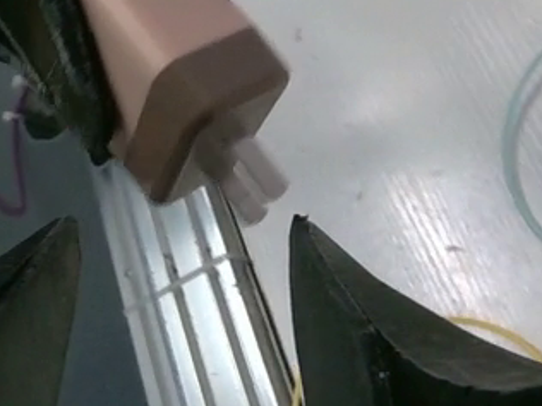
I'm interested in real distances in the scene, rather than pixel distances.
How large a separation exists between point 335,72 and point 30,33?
0.284 meters

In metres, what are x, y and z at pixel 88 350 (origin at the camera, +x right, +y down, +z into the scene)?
(-0.127, 0.102, 0.464)

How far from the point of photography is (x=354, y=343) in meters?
0.083

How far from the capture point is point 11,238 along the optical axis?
533 mm

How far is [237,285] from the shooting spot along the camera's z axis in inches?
16.11

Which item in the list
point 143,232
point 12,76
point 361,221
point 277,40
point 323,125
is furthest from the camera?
point 12,76

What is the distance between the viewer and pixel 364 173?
1.245 feet

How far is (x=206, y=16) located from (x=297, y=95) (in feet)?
0.953

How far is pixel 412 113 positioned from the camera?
37.0 centimetres

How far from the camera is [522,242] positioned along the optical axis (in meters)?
0.330

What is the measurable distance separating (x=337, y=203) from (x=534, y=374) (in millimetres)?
318

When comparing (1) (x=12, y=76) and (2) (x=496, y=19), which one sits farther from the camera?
(1) (x=12, y=76)

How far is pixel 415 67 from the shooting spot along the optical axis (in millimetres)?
375

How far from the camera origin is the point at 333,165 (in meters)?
0.391

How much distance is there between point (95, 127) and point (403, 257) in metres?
0.251

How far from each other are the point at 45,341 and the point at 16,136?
19.05 inches

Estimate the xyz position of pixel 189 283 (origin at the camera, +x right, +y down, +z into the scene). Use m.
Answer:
(-0.052, 0.051, 0.429)

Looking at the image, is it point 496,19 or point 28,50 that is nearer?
point 28,50

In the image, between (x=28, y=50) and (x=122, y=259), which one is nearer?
(x=28, y=50)

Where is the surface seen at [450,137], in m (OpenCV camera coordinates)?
(0.092, -0.034, 0.357)

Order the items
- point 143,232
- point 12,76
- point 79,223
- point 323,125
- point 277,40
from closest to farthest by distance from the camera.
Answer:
point 323,125
point 277,40
point 143,232
point 79,223
point 12,76

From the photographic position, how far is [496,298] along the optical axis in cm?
33.1

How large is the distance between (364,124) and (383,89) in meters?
0.022
